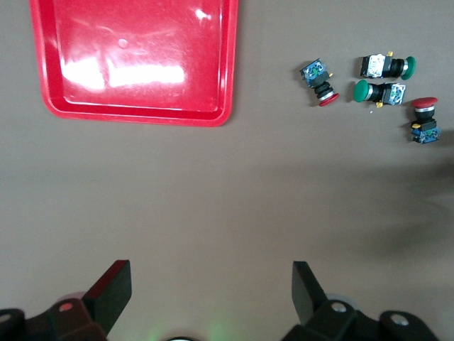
Prompt: For the red buttons, the stationary target, which direction must the red tray located at (x=134, y=118) be moved horizontally in the image?
Response: right

Prompt: Looking at the photo, should the gripper move up or down to increase its distance from the red tray located at (x=134, y=118)?
Response: down

Prompt: In the camera frame, which vertical direction should the end effector take to reach the red buttons: down or up?
Response: up

